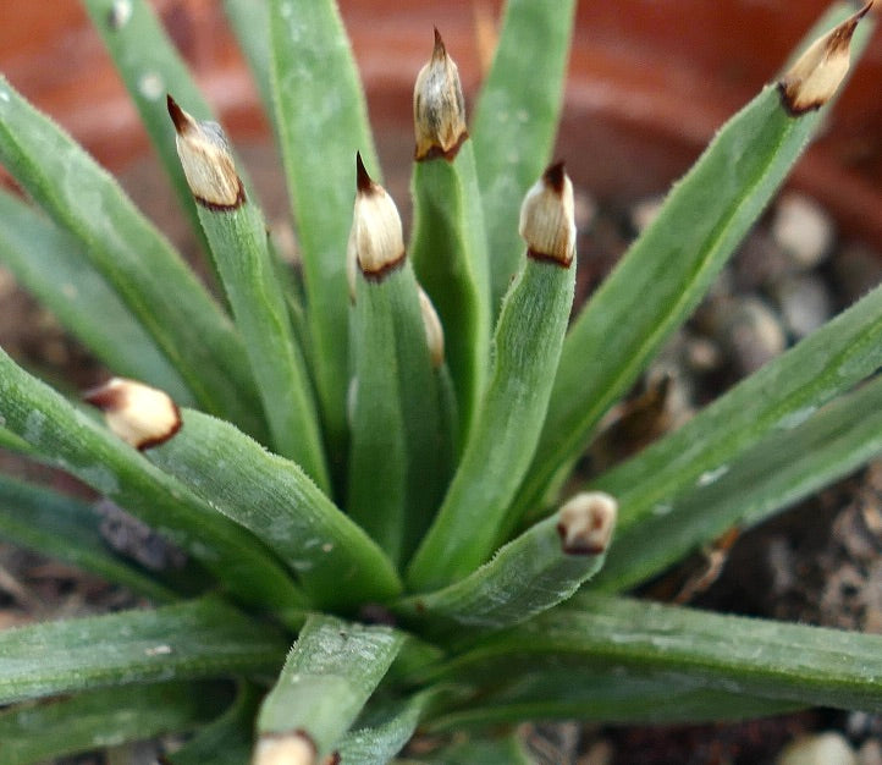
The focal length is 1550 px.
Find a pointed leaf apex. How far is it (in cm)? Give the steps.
Location: (373, 231)
Opposite edges: (359, 154), (375, 279)
Apparent size = √((375 − 359)² + (279 − 154)²) = 126 px
Physical size ≈ 1.3 cm
Distance from the camera = focal length × physical size ÷ apparent size = 1550 × 1.3 ÷ 126 = 16.0 cm
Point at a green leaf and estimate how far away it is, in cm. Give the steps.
Location: (253, 298)
Opposite edges: (169, 97), (326, 489)
Apparent size = √((326 − 169)² + (489 − 97)²) = 422 px
Physical size ≈ 4.9 cm
Distance from the camera = focal length × physical size ÷ apparent size = 1550 × 4.9 ÷ 422 = 18.0 cm
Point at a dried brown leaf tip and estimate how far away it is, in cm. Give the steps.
Location: (439, 106)
Opposite edges: (437, 31), (439, 157)
Apparent size = √((439 − 437)² + (157 − 31)²) = 126 px
Physical size ≈ 1.4 cm
Distance from the camera = focal length × physical size ÷ apparent size = 1550 × 1.4 ÷ 126 = 17.2 cm
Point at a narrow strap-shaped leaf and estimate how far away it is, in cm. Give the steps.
Location: (507, 400)
Opposite edges: (448, 583), (562, 169)
Apparent size = √((562 − 448)² + (583 − 169)²) = 429 px
Physical size ≈ 4.9 cm
Distance from the camera = focal length × physical size ÷ apparent size = 1550 × 4.9 ÷ 429 = 17.7 cm
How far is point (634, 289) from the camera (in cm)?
20.0
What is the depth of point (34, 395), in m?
0.16
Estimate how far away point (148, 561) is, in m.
0.21
